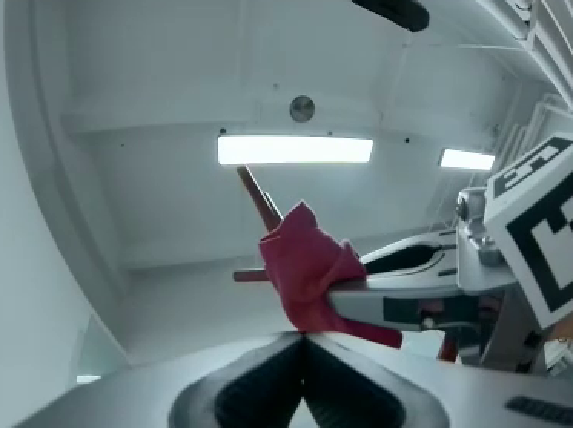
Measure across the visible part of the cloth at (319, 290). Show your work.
Physical size ~ 6.9 cm
Edge pixels: (285, 310), (363, 267)
Apparent size = sqrt((363 - 285)**2 + (310 - 267)**2) = 89 px
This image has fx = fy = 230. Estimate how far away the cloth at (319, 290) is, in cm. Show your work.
Distance from the camera = focal length * physical size / apparent size = 230 * 6.9 / 89 = 17.8 cm
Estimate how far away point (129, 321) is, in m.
1.733
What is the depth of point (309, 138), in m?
1.340
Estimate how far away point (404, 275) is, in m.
0.144
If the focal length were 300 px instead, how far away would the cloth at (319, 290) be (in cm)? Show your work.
Distance from the camera = focal length * physical size / apparent size = 300 * 6.9 / 89 = 23.3 cm
